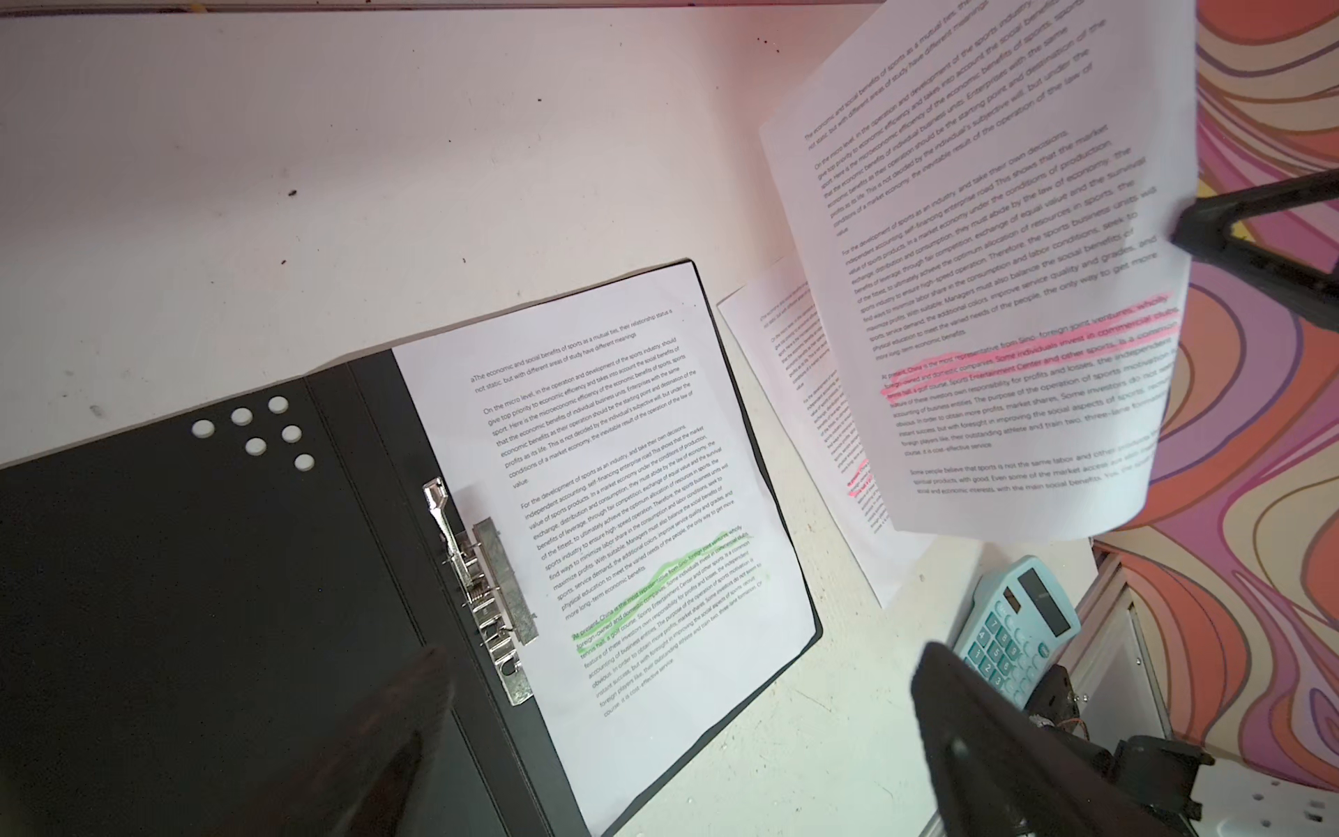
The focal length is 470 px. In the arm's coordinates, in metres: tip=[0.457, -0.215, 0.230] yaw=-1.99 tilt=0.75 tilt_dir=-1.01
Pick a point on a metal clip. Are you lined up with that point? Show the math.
Metal clip: at (481, 565)
Going straight down, the gripper lands at: (510, 556)
Offset right in the picture ≈ -0.013 m
Offset up in the picture ≈ -0.006 m
Picture right, in the arm's axes = (cos(yaw), sin(yaw)) = (cos(-1.99), sin(-1.99)) = (-0.407, -0.913)
Picture up, in the arm's axes = (-sin(yaw), cos(yaw)) = (0.913, -0.407)
Move = offset right × picture right + offset up × picture up = -0.013 × (-0.407, -0.913) + (-0.006) × (0.913, -0.407) = (0.000, 0.014) m
Target = tip + move = (0.457, -0.215) + (0.000, 0.014) = (0.457, -0.201) m
Distance to move = √(0.000² + 0.014²) = 0.014 m
Lined up (within 0.02 m)? 0.014 < 0.02, so yes
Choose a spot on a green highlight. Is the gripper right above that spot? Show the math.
Green highlight: at (602, 632)
Going straight down, the gripper lands at: (510, 556)
Offset right in the picture ≈ 0.062 m
Offset up in the picture ≈ -0.051 m
Picture right, in the arm's axes = (cos(yaw), sin(yaw)) = (cos(-1.99), sin(-1.99)) = (-0.407, -0.913)
Picture up, in the arm's axes = (-sin(yaw), cos(yaw)) = (0.913, -0.407)
Move = offset right × picture right + offset up × picture up = 0.062 × (-0.407, -0.913) + (-0.051) × (0.913, -0.407) = (-0.072, -0.036) m
Target = tip + move = (0.457, -0.215) + (-0.072, -0.036) = (0.385, -0.251) m
Distance to move = √((-0.072)² + (-0.036)²) = 0.080 m
Lined up (within 0.02 m)? 0.080 ≥ 0.02, so no
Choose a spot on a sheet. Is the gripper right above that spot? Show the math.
Sheet: at (983, 146)
Going straight down, the gripper lands at: (510, 556)
Offset right in the picture ≈ 0.193 m
Offset up in the picture ≈ 0.192 m
Picture right, in the arm's axes = (cos(yaw), sin(yaw)) = (cos(-1.99), sin(-1.99)) = (-0.407, -0.913)
Picture up, in the arm's axes = (-sin(yaw), cos(yaw)) = (0.913, -0.407)
Move = offset right × picture right + offset up × picture up = 0.193 × (-0.407, -0.913) + 0.192 × (0.913, -0.407) = (0.097, -0.254) m
Target = tip + move = (0.457, -0.215) + (0.097, -0.254) = (0.554, -0.469) m
Distance to move = √(0.097² + (-0.254)²) = 0.272 m
Lined up (within 0.02 m)? 0.272 ≥ 0.02, so no
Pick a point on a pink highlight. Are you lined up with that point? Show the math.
Pink highlight: at (950, 367)
Going straight down, the gripper lands at: (510, 556)
Offset right in the picture ≈ 0.229 m
Offset up in the picture ≈ 0.100 m
Picture right, in the arm's axes = (cos(yaw), sin(yaw)) = (cos(-1.99), sin(-1.99)) = (-0.407, -0.913)
Picture up, in the arm's axes = (-sin(yaw), cos(yaw)) = (0.913, -0.407)
Move = offset right × picture right + offset up × picture up = 0.229 × (-0.407, -0.913) + 0.100 × (0.913, -0.407) = (-0.002, -0.250) m
Target = tip + move = (0.457, -0.215) + (-0.002, -0.250) = (0.455, -0.465) m
Distance to move = √((-0.002)² + (-0.250)²) = 0.250 m
Lined up (within 0.02 m)? 0.250 ≥ 0.02, so no
